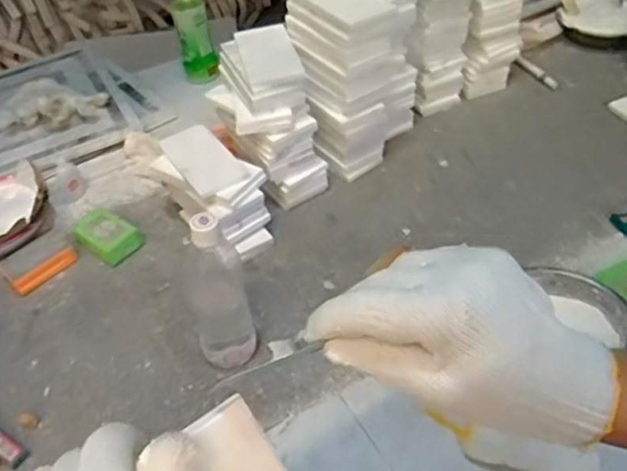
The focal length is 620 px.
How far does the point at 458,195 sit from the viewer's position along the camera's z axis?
931 mm

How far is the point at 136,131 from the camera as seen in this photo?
1.07 m

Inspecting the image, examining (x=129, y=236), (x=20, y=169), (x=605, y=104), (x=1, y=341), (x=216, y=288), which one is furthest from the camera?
(x=605, y=104)

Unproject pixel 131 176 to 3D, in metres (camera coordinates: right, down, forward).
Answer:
(-0.311, -0.101, 1.039)

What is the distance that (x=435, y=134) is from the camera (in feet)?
3.43

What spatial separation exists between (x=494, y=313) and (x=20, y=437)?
0.60m

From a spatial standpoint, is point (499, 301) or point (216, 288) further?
point (216, 288)

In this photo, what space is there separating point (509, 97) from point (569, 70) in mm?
147

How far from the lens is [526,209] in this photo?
892 mm

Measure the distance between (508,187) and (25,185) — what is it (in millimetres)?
742

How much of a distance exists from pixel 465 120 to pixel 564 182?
21.8 cm

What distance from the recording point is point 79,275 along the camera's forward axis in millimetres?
861

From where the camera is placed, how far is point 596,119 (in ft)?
3.50

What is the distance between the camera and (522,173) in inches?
36.97

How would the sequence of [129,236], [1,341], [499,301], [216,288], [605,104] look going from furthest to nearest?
[605,104], [129,236], [1,341], [216,288], [499,301]

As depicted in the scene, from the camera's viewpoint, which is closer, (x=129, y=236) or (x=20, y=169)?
(x=129, y=236)

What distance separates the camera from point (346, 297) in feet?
1.00

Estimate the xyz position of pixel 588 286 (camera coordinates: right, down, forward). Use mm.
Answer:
(312, 59, 715)

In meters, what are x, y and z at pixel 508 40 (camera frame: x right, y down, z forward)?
(0.331, -0.333, 1.079)

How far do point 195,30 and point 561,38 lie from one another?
712 mm

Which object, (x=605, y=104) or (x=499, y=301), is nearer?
(x=499, y=301)

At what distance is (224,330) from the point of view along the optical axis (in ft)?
2.33

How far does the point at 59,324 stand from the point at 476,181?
25.00 inches
